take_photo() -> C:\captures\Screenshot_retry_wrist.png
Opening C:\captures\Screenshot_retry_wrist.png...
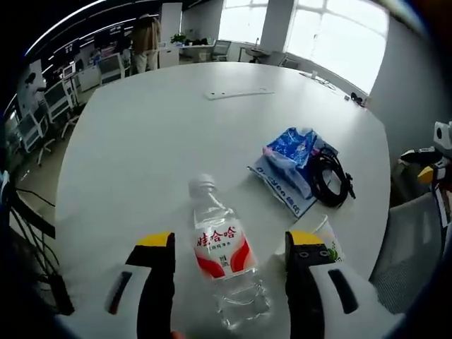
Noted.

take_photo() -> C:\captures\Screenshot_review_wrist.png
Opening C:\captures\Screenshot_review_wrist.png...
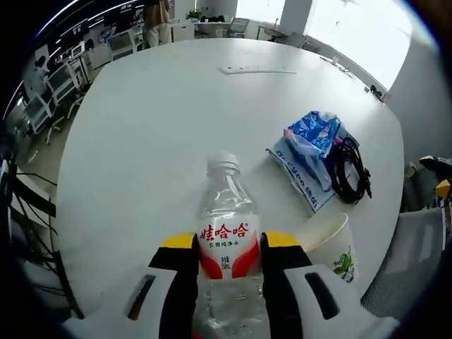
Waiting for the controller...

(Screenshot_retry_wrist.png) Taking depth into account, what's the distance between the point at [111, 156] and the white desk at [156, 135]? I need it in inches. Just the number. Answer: 4.1
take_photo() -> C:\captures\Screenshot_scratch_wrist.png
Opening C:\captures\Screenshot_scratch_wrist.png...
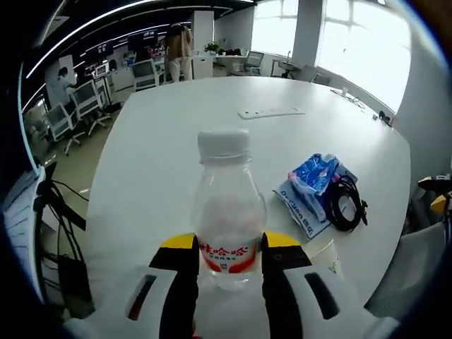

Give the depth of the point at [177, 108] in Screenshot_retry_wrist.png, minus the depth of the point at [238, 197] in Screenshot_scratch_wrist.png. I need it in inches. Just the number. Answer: 10.3
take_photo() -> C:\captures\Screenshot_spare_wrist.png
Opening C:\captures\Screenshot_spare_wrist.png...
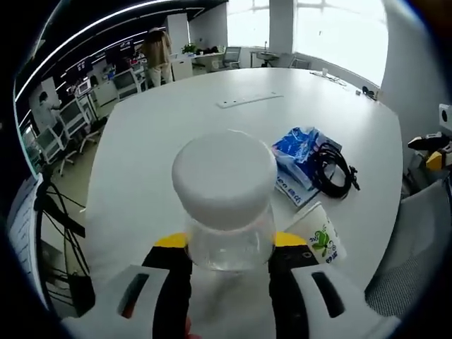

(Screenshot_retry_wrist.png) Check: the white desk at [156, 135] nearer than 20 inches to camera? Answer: yes
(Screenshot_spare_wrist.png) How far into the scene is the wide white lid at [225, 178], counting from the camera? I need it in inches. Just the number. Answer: 1.8
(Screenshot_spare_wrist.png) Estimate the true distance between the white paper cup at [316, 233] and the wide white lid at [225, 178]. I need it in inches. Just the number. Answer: 5.6
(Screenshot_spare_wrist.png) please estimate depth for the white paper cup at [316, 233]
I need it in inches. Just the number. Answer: 5.1
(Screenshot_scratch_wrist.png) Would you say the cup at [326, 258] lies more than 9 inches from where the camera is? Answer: no
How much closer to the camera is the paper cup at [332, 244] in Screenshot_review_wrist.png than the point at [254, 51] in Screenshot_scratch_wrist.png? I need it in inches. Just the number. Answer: 92.8
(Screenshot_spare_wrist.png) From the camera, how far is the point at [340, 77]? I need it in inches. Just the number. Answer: 61.7
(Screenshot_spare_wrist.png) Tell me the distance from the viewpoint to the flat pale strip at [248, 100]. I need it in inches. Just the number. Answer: 19.2
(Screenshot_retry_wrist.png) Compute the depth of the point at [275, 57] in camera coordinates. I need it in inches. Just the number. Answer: 52.0
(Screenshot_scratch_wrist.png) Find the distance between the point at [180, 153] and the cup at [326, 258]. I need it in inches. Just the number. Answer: 12.8
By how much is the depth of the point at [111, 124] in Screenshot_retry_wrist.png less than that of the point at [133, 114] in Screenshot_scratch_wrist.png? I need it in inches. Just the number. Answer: 7.4
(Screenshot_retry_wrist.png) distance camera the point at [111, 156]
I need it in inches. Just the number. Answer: 8.6
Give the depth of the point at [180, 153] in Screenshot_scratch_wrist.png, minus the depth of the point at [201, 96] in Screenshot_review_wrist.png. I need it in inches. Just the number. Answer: 1.9
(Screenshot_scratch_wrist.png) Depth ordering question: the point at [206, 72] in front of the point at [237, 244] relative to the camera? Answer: no
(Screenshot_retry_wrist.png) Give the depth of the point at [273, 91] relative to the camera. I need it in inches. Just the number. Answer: 21.1
